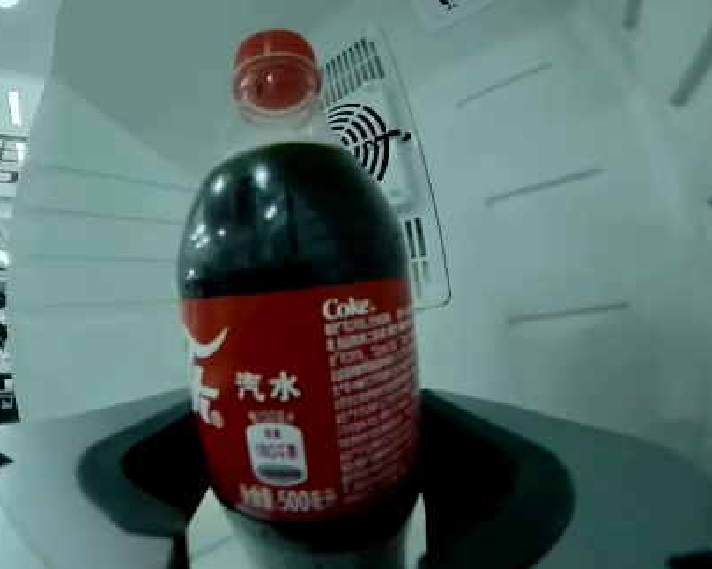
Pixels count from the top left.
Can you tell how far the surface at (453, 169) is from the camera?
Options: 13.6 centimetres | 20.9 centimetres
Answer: 13.6 centimetres
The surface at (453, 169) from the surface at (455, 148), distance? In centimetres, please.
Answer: 1.2 centimetres
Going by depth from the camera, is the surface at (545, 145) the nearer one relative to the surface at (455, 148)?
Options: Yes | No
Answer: Yes
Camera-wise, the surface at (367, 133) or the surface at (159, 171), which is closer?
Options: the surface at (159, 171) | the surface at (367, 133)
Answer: the surface at (367, 133)
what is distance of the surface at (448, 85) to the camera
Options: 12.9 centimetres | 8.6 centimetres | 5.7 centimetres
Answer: 12.9 centimetres
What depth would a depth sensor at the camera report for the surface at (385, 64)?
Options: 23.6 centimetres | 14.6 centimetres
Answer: 14.6 centimetres
